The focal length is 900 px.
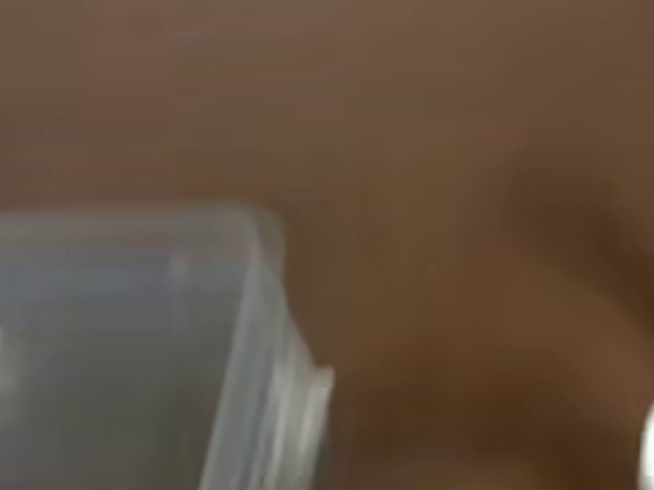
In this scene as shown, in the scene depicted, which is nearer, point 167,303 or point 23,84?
point 167,303

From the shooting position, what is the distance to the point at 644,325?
364mm

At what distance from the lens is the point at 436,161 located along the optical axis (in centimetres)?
46.2

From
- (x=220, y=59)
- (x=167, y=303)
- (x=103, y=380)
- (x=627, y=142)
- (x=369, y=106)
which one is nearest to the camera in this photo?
(x=167, y=303)

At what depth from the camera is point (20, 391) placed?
426mm

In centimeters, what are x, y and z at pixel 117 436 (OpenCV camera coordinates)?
(-8.5, 8.1, 40.3)

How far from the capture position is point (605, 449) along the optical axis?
333mm

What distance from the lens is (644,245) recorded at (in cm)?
39.1

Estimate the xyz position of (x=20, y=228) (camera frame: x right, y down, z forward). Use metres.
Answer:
(-0.153, -0.008, 0.506)

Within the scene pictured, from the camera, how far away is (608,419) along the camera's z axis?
0.34 metres

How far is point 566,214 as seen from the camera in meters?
0.42

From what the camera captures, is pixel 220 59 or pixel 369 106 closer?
pixel 369 106

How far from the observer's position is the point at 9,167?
0.54m

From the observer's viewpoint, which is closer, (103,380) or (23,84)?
(103,380)

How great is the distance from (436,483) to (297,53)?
0.30 m

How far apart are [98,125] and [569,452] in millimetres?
340

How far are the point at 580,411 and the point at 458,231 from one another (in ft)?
0.38

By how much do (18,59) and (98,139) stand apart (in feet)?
0.37

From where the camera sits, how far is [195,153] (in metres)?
0.52

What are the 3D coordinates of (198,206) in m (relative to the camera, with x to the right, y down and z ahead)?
(-0.062, -0.020, 0.484)

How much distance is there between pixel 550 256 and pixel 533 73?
13.2 cm

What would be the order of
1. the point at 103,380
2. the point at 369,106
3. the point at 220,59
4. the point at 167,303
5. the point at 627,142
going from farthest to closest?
1. the point at 220,59
2. the point at 369,106
3. the point at 627,142
4. the point at 103,380
5. the point at 167,303

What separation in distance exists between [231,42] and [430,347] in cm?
27.1
